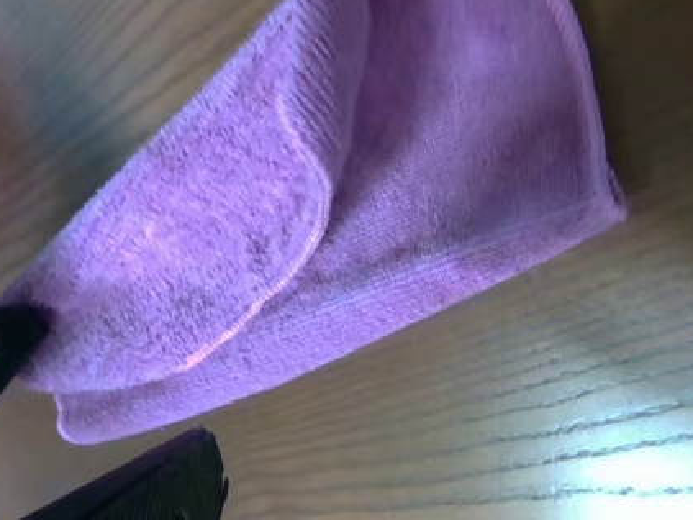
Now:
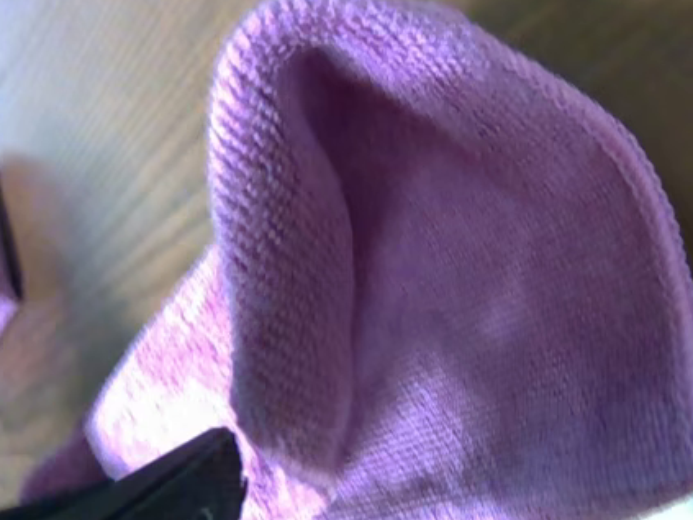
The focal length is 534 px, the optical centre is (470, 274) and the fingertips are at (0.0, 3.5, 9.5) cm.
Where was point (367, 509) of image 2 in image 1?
[350, 275]
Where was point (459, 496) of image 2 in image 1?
[429, 248]
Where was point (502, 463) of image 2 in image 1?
[461, 223]
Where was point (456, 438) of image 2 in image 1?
[423, 217]
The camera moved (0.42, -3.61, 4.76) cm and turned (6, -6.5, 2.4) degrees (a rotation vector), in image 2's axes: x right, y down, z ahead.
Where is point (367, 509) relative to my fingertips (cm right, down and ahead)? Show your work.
Same point in image 1: (350, 275)
Lens distortion: small
Corrected for the turn = (350, 275) rotated by (-6, 6.5, -2.4) degrees = (413, 334)
Parallax in y = 334 - 509 = -175 px
Pixels from centre = 334 - 274 = 60 px
Depth = (focal length × move down - pixels from centre × move ahead) / parallax = (534 × (-3.61) - 60 × 4.76) / (-175) = (-1927.74 - 285.6) / (-175) = -2213.34 / (-175) = 12.6 cm
Right of the camera = (x - centre x) × depth / focal length = (367 - 470) × 12.6 / 534 = -2.4 cm
Down from the camera = (y - centre y) × depth / focal length = (509 - 274) × 12.6 / 534 = 5.5 cm
Offset = (right, down, depth) - fingertips = (-2.4, 5.5, 12.6) - (0.0, 3.5, 9.5) = (-2.4, 2.0, 3.1) cm
Between the fingers? no
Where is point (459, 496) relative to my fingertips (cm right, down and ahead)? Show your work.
Same point in image 1: (429, 248)
Lens distortion: small
Corrected for the turn = (429, 248) rotated by (-6, 6.5, -2.4) degrees = (490, 304)
Parallax in y = 304 - 496 = -192 px
Pixels from centre = 304 - 274 = 30 px
Depth = (focal length × move down - pixels from centre × move ahead) / parallax = (534 × (-3.61) - 30 × 4.76) / (-192) = (-1927.74 - 142.8) / (-192) = -2070.54 / (-192) = 10.8 cm
Right of the camera = (x - centre x) × depth / focal length = (459 - 470) × 10.8 / 534 = -0.2 cm
Down from the camera = (y - centre y) × depth / focal length = (496 - 274) × 10.8 / 534 = 4.5 cm
Offset = (right, down, depth) - fingertips = (-0.2, 4.5, 10.8) - (0.0, 3.5, 9.5) = (-0.2, 1.0, 1.3) cm
Between the fingers? maybe
